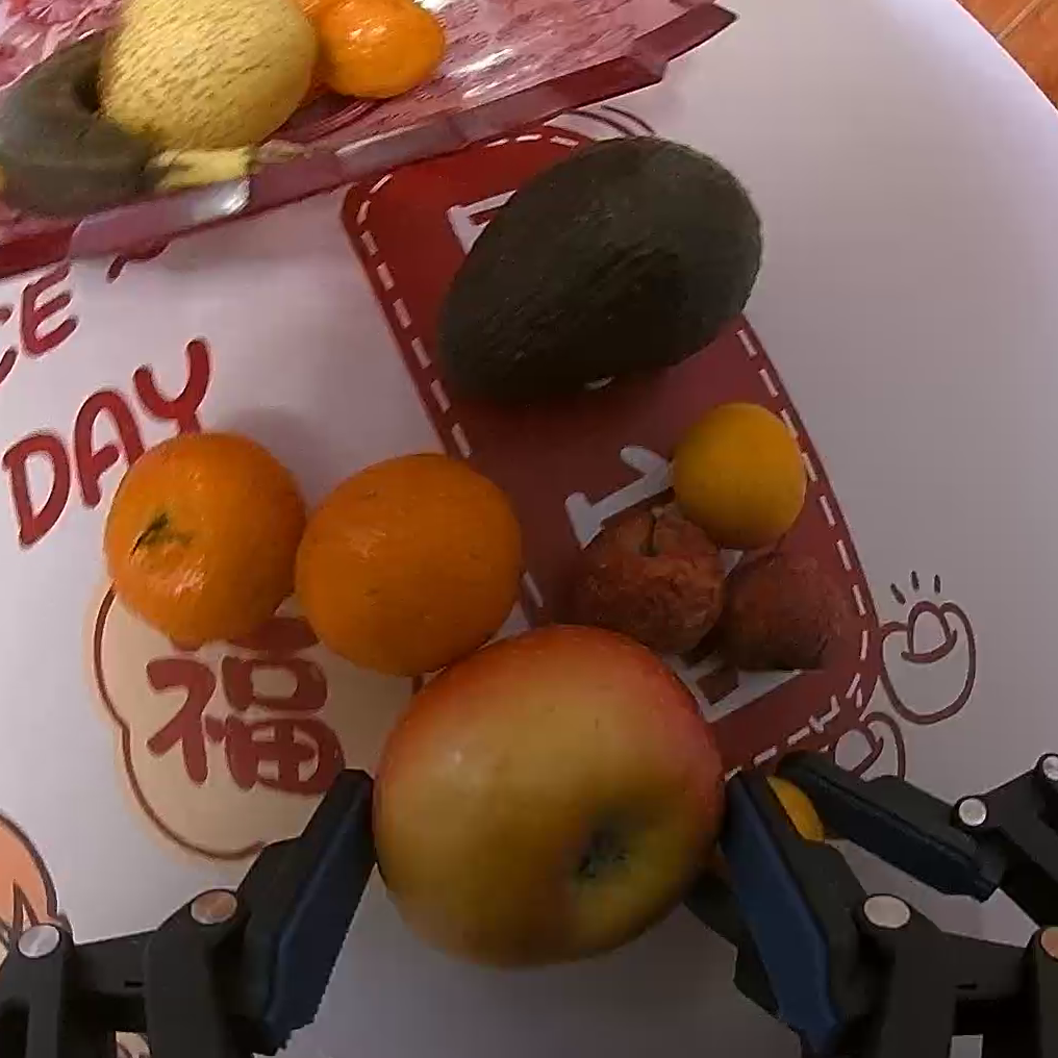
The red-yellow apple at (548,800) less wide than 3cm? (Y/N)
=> N
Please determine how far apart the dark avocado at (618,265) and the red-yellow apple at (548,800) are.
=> 99mm
